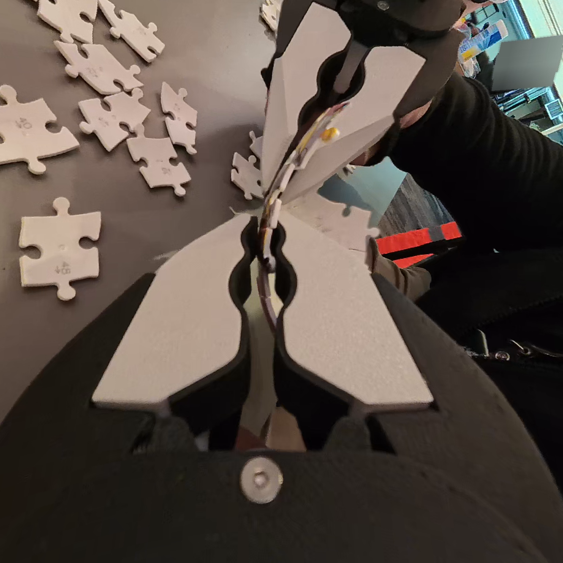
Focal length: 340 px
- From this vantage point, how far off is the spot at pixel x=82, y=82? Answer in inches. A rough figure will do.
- It's about 6 in away.
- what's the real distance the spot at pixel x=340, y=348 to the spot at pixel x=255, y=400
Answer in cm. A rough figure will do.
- That's roughly 12 cm.
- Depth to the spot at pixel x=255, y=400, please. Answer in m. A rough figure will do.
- The spot at pixel x=255, y=400 sits about 0.18 m away.
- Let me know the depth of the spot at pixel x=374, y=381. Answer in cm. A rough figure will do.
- The camera is 7 cm from the spot at pixel x=374, y=381.
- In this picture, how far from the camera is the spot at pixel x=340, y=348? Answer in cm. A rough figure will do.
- The depth is 8 cm.
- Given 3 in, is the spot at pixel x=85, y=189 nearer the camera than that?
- No.
